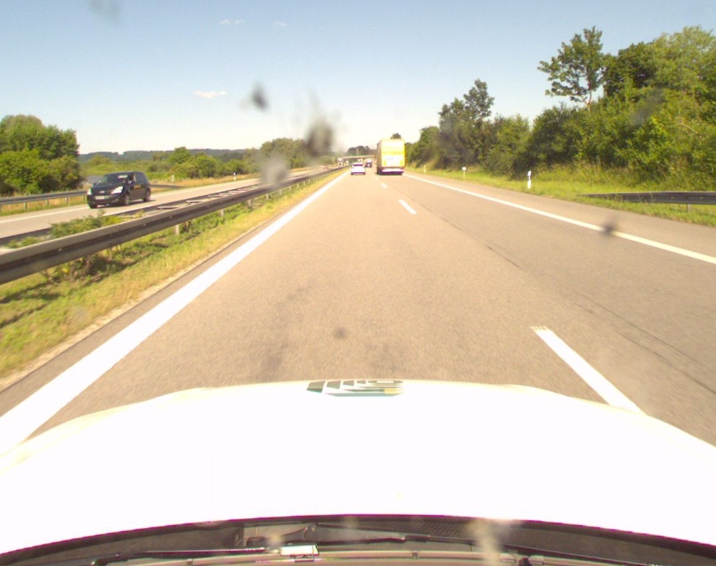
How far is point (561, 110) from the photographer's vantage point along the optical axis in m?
37.7

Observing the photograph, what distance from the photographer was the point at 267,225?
14599 mm

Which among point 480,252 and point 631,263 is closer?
point 631,263

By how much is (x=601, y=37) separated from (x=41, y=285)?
1305 inches

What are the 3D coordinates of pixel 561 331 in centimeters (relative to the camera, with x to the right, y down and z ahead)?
(180, 39, 546)

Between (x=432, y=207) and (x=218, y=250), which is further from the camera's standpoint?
(x=432, y=207)

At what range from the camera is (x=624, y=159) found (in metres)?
26.5

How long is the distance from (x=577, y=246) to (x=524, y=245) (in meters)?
0.90

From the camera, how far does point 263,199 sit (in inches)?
923

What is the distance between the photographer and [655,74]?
180ft

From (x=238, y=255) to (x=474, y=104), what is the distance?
52.5 metres

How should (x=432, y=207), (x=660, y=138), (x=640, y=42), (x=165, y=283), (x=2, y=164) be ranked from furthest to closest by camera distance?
(x=640, y=42), (x=2, y=164), (x=660, y=138), (x=432, y=207), (x=165, y=283)

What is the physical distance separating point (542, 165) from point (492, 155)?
15311 millimetres

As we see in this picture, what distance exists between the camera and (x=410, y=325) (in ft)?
18.8

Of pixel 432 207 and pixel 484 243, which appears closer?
pixel 484 243

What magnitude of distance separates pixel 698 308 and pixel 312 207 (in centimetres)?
1478

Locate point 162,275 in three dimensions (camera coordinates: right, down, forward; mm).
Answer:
(-2666, -131, 8084)

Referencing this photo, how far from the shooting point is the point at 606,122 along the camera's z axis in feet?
98.4

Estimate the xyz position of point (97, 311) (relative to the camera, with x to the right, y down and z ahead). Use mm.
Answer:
(-2740, 261, 6293)

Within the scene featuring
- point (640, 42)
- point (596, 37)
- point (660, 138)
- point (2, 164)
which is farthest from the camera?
point (640, 42)

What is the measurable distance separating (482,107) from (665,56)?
57.7 ft

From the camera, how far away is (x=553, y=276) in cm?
785

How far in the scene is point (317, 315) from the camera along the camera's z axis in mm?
6132
